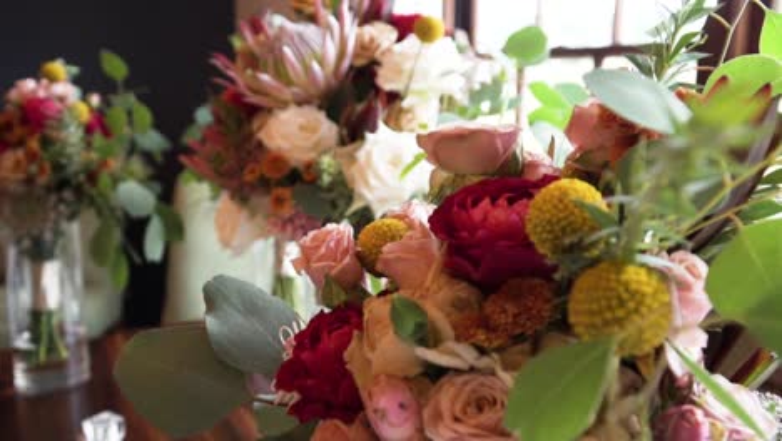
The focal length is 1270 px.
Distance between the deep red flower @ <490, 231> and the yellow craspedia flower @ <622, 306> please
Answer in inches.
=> about 3.0in
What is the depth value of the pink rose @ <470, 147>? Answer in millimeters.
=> about 568mm
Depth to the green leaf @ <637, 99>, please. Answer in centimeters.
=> about 49.1cm
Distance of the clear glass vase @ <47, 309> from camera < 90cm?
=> no
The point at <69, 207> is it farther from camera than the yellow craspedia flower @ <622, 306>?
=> yes
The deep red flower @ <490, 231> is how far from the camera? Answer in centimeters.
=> about 52.5cm
